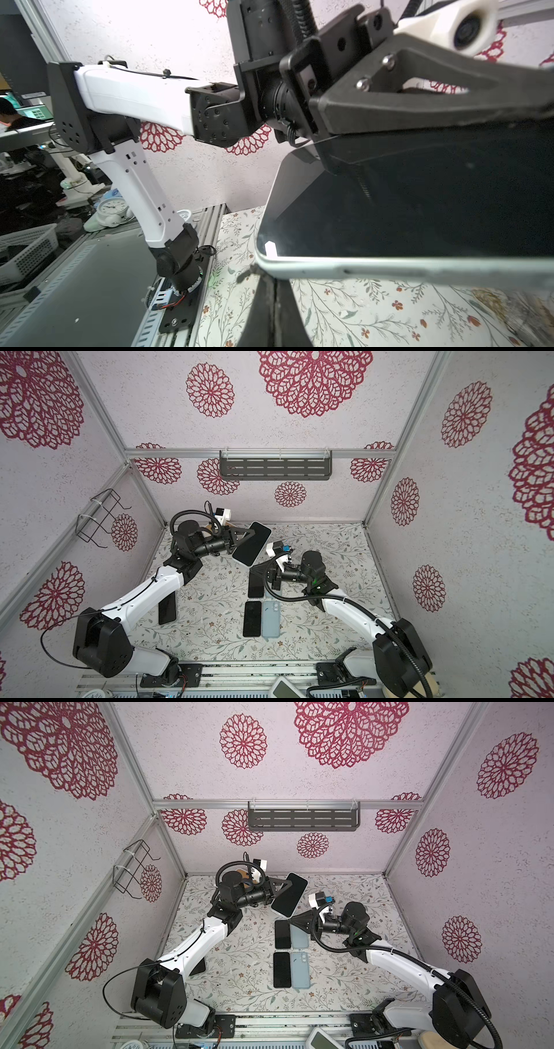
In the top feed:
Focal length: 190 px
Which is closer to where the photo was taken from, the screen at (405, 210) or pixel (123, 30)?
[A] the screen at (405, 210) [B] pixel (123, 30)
[A] the screen at (405, 210)
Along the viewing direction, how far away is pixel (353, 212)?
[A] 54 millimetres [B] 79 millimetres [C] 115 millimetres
[B] 79 millimetres
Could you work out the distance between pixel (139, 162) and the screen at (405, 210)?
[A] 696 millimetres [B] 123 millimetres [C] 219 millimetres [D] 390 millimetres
[D] 390 millimetres
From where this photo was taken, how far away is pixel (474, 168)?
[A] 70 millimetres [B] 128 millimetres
[A] 70 millimetres
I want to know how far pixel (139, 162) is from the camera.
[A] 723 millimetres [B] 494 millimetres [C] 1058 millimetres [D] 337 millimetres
[D] 337 millimetres
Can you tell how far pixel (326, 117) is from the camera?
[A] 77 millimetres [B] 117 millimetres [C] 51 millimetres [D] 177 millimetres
[B] 117 millimetres
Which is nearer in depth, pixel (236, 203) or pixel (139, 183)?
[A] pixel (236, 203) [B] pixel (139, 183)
[B] pixel (139, 183)
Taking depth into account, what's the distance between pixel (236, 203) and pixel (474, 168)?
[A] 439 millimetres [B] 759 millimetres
[B] 759 millimetres
